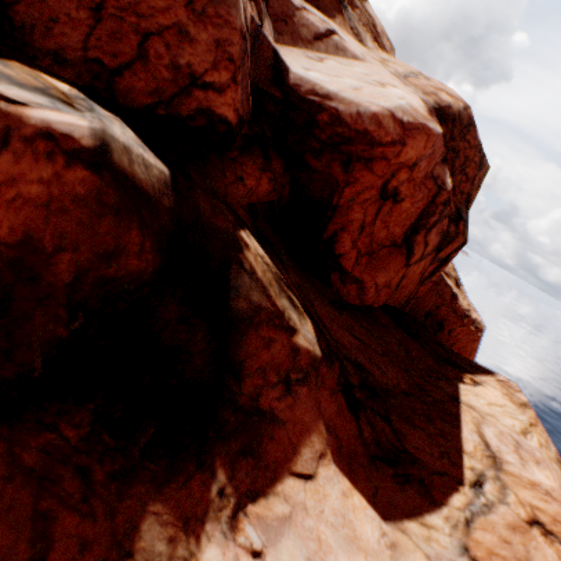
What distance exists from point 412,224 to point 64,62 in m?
11.3

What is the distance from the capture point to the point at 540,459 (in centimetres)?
1157

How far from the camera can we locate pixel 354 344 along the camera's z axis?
38.9 feet

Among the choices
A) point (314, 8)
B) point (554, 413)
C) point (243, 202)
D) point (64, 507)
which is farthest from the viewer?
point (554, 413)

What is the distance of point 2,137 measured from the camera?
212 inches

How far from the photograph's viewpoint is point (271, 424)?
27.1ft

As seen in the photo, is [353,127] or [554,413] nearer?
[353,127]

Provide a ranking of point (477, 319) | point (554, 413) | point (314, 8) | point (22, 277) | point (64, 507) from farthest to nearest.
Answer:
point (554, 413), point (477, 319), point (314, 8), point (22, 277), point (64, 507)

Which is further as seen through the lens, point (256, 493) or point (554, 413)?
point (554, 413)

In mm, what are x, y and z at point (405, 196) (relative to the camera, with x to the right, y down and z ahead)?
(3805, -2502, 14186)

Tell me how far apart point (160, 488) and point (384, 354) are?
816 cm

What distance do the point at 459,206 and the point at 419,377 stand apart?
802 cm

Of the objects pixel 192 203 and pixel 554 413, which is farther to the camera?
pixel 554 413

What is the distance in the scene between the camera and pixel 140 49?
9045 mm

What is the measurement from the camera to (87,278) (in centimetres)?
661

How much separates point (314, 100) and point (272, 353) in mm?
6835

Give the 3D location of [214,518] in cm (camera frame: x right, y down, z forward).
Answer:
(-104, 378, 663)

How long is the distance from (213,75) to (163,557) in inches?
354

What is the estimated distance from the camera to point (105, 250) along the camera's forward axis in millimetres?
6538

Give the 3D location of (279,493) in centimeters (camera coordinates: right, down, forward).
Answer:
(-2, 385, 764)

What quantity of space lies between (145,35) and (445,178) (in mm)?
11118

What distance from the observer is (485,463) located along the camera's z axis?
1082cm

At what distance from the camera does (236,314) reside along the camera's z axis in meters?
8.11
